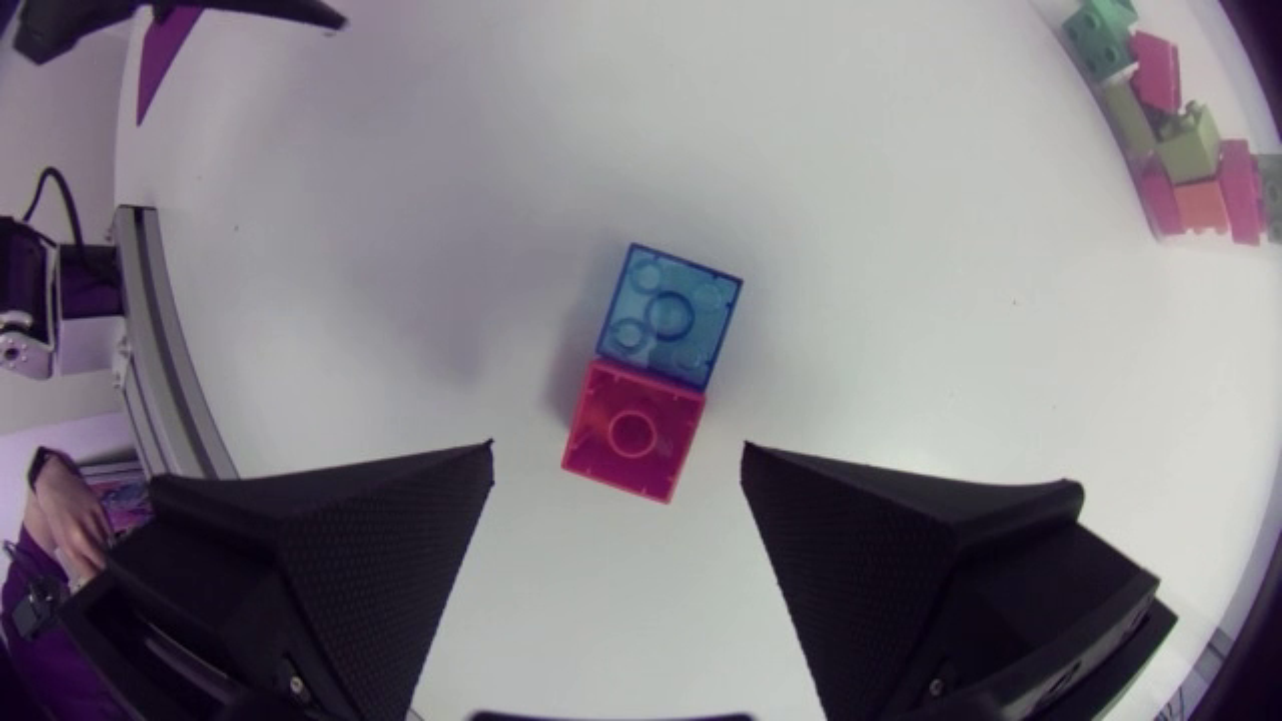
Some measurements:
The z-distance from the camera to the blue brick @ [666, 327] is 11.8cm.
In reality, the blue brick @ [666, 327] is 3.0cm wide.
